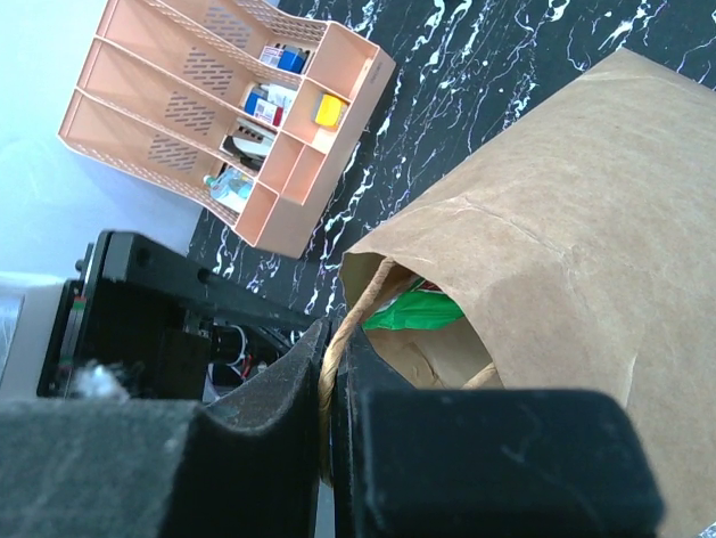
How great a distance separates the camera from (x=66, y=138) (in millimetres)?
680

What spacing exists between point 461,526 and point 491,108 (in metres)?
0.573

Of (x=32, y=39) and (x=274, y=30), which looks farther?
(x=274, y=30)

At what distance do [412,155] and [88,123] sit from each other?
0.510 meters

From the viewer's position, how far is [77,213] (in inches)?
30.87

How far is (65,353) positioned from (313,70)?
55.1cm

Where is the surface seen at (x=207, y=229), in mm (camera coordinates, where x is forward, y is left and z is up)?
(872, 293, 76)

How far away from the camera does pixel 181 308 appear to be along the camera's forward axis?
0.753ft

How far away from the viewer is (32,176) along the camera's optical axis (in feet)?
2.358

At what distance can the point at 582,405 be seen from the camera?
0.034 metres

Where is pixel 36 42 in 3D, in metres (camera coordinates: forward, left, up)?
(0.669, 0.482, 0.339)

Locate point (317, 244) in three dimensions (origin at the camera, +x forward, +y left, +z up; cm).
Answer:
(67.8, 6.2, 3.7)

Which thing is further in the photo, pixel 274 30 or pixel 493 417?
pixel 274 30

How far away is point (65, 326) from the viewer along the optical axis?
0.177m

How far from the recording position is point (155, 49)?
2.347 feet

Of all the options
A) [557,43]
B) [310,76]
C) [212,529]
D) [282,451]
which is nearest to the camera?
[212,529]

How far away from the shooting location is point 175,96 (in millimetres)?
768

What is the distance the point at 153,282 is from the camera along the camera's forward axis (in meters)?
0.190

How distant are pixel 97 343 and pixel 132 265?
0.035m

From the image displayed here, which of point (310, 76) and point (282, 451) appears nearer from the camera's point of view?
point (282, 451)

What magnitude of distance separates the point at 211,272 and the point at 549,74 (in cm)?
46.1

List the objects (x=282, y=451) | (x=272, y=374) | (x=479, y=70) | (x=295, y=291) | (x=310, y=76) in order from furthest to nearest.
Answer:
(x=295, y=291) → (x=310, y=76) → (x=479, y=70) → (x=272, y=374) → (x=282, y=451)

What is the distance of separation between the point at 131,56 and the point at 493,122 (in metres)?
0.561
